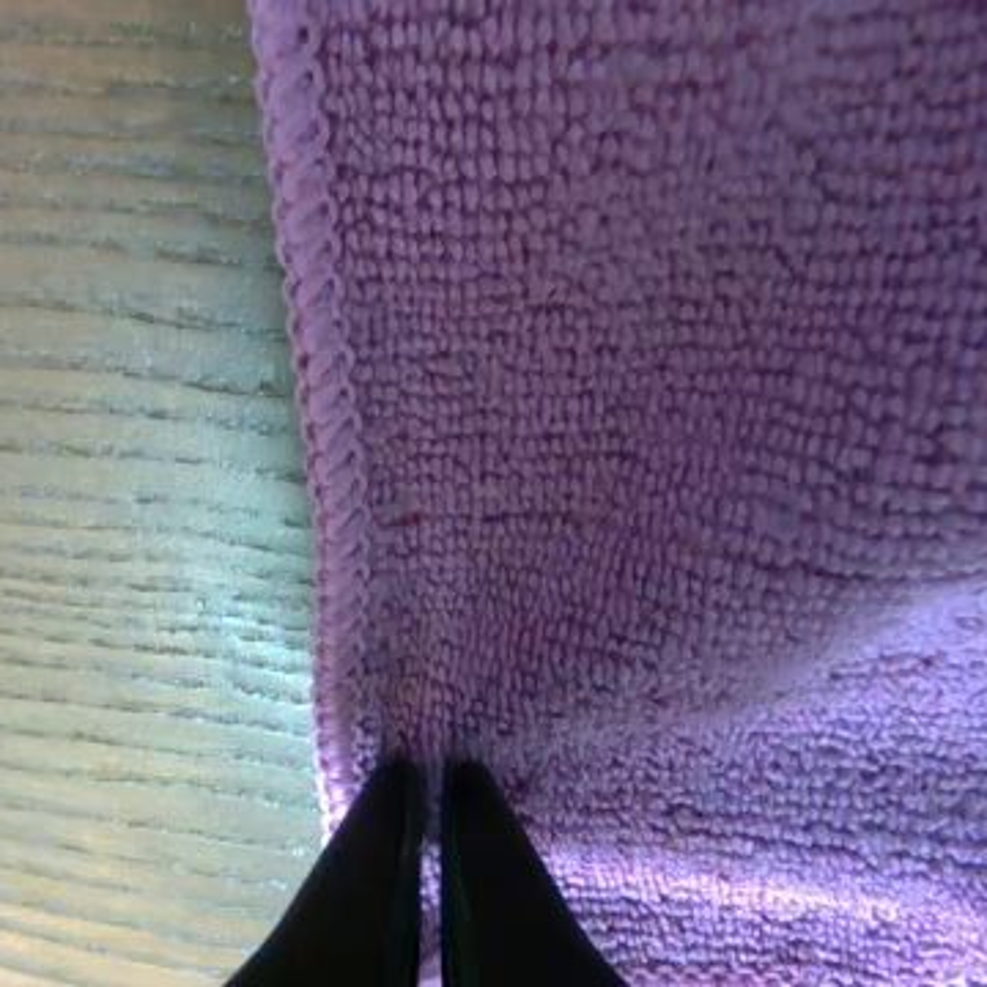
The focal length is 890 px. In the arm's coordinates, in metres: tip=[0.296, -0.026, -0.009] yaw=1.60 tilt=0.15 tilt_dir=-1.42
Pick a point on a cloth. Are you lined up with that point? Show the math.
Cloth: pixel (790, 283)
Where the gripper would land: (417, 794)
Error right in the image ≈ 0.028 m
Error up in the image ≈ 0.058 m
Image right, in the arm's axes = (cos(yaw), sin(yaw)) = (cos(1.60), sin(1.60)) = (-0.029, 1.000)
Image up, in the arm's axes = (-sin(yaw), cos(yaw)) = (-1.000, -0.029)
Move = error right × image right + error up × image up = 0.028 × (-0.029, 1.000) + 0.058 × (-1.000, -0.029) = (-0.059, 0.026) m
Goal = tip + move = (0.296, -0.026) + (-0.059, 0.026) = (0.237, 0.000) m
Distance to move = √((-0.059)² + 0.026²) = 0.064 m
Lined up (within 0.02 m)? 0.064 ≥ 0.02, so no
